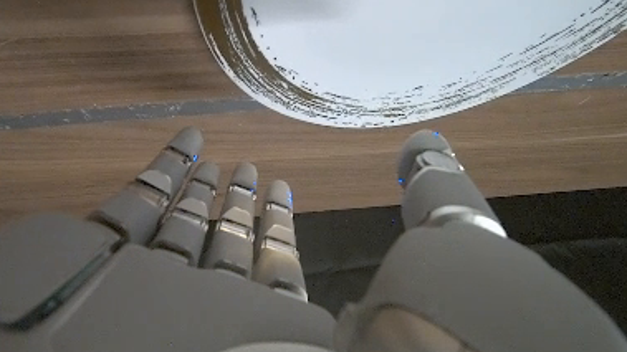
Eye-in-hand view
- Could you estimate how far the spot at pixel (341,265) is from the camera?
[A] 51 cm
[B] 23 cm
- A
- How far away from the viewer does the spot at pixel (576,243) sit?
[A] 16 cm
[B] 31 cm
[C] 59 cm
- C
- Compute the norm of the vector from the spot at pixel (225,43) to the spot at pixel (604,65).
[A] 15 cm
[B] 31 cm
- B
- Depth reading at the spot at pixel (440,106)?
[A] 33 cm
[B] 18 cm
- A
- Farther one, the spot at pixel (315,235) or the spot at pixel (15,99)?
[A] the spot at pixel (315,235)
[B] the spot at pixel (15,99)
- A
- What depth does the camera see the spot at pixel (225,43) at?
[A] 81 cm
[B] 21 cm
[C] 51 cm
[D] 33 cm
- B
